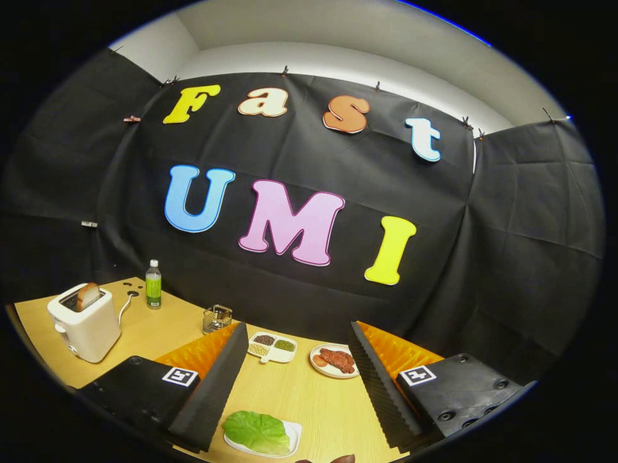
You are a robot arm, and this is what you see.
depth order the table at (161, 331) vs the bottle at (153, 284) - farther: the bottle
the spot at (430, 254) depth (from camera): 31 inches
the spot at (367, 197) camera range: 31 inches
